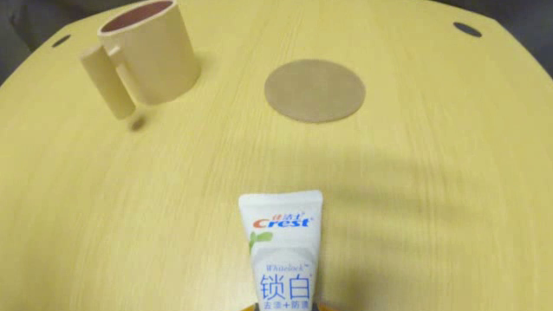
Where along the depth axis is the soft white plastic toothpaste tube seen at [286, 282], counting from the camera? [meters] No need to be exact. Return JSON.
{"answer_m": 0.12}
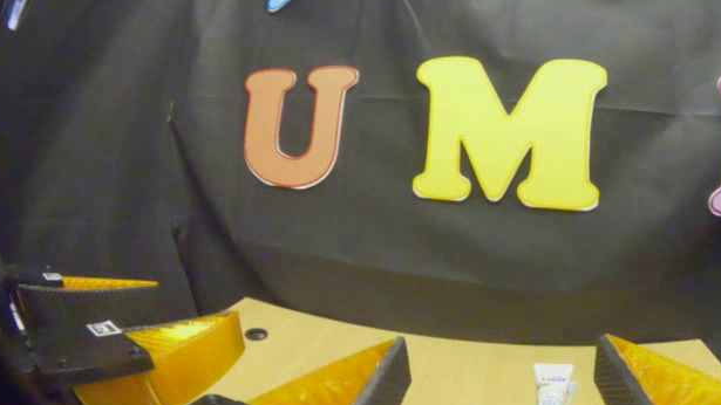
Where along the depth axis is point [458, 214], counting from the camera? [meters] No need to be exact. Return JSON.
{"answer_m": 0.70}
